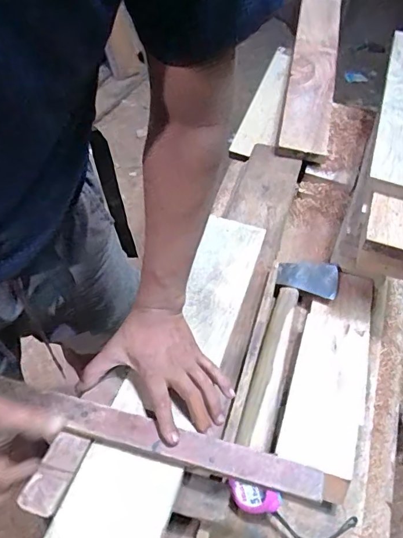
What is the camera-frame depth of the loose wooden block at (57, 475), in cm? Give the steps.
Opposite edges: (75, 434), (31, 514)
True size parallel to the image plane ≈ 9.4 cm
Apparent size = sqrt((75 - 31)^2 + (514 - 434)^2) = 91 px
Focal length ≈ 440 px
Distance = focal length * true size / apparent size = 440 * 9.4 / 91 = 45.5 cm
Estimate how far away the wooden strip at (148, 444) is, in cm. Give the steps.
Opposite edges: (0, 389), (324, 485)
True size parallel to the image plane ≈ 37.8 cm
Apparent size = sqrt((324 - 0)^2 + (485 - 389)^2) = 338 px
Distance = focal length * true size / apparent size = 440 * 37.8 / 338 = 49.2 cm
